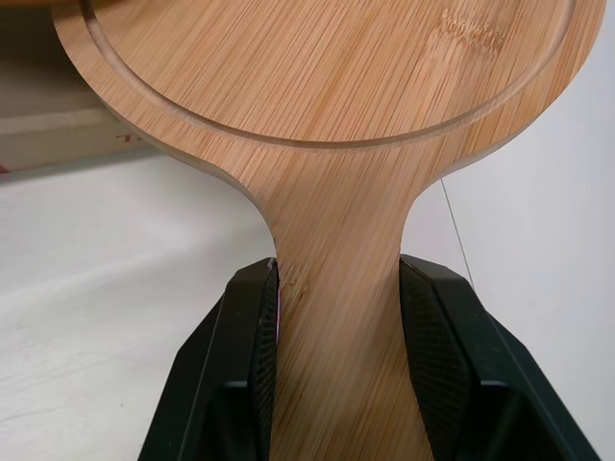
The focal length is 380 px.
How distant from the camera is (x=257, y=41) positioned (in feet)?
0.386

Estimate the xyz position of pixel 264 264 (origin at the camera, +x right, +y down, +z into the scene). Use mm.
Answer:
(-11, 8, 93)

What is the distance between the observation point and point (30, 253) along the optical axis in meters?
0.154

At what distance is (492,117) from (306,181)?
5.7cm

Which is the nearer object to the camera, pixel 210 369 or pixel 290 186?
pixel 210 369

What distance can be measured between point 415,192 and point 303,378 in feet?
0.179

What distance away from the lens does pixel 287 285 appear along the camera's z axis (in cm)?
9.2

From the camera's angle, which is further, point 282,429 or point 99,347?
point 99,347

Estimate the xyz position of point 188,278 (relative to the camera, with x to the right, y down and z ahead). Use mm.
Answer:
(-58, 23, 181)

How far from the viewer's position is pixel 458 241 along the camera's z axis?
0.260 m

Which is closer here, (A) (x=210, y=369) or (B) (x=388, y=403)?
(A) (x=210, y=369)

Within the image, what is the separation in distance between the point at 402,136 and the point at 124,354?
5.83 inches

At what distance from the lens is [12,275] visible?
0.496ft

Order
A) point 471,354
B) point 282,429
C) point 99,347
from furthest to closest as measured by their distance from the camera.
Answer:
point 99,347, point 282,429, point 471,354

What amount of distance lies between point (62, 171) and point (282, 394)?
0.143 meters

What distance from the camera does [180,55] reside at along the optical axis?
0.116m

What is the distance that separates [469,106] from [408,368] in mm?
75

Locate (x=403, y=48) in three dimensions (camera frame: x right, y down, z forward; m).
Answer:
(0.029, -0.057, 0.116)

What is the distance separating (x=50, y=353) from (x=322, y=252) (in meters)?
0.133

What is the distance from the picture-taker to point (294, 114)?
4.27 inches

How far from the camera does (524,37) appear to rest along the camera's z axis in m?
0.116

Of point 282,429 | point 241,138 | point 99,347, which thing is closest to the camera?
point 282,429

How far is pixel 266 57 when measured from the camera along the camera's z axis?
11.6 cm
